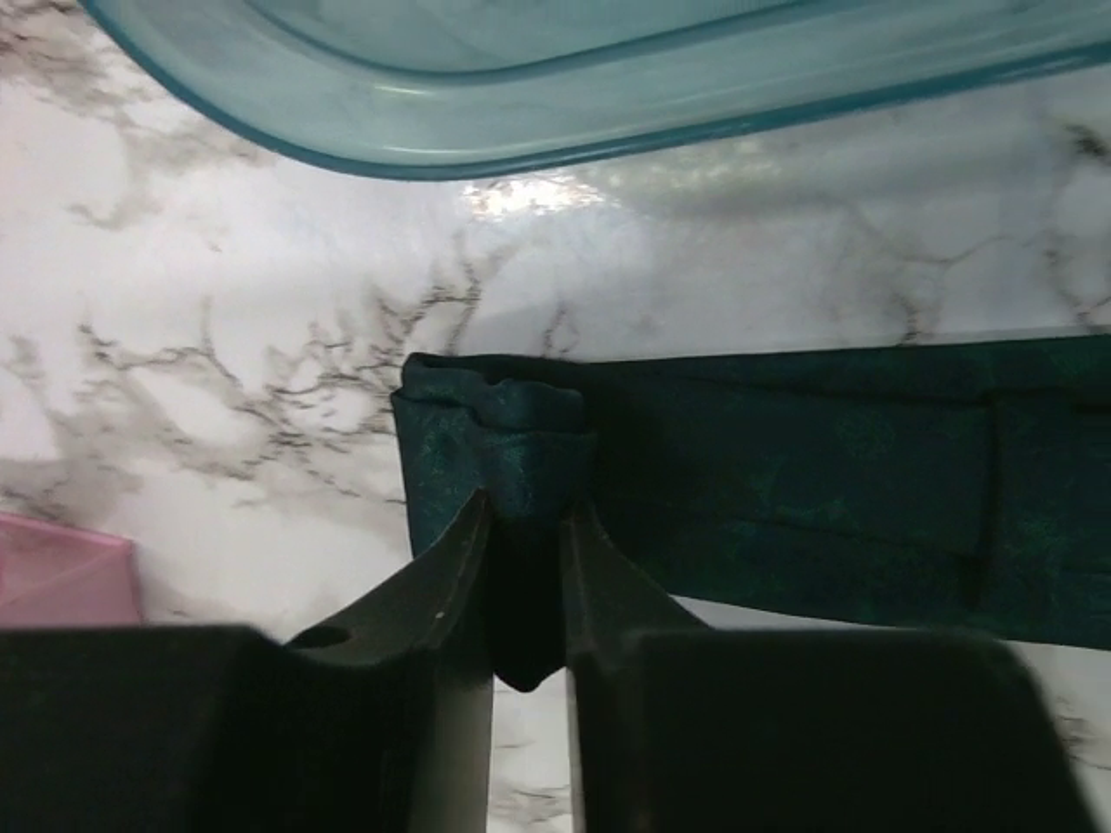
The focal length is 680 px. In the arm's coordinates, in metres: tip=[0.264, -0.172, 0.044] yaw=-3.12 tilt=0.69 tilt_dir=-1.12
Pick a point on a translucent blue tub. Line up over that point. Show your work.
Translucent blue tub: pixel (514, 91)
Going straight down, the gripper lands at: (575, 466)
Error right in the picture ≈ -0.014 m
Error up in the picture ≈ 0.091 m
Picture right, in the arm's axes = (cos(yaw), sin(yaw)) = (cos(-3.12), sin(-3.12)) = (-1.000, -0.022)
Picture up, in the arm's axes = (-sin(yaw), cos(yaw)) = (0.022, -1.000)
Move = error right × picture right + error up × picture up = -0.014 × (-1.000, -0.022) + 0.091 × (0.022, -1.000) = (0.016, -0.091) m
Target = tip + move = (0.264, -0.172) + (0.016, -0.091) = (0.280, -0.263) m
Distance to move = √(0.016² + (-0.091)²) = 0.092 m
Lined up before moving (within 0.02 m)? 0.092 ≥ 0.02, so no
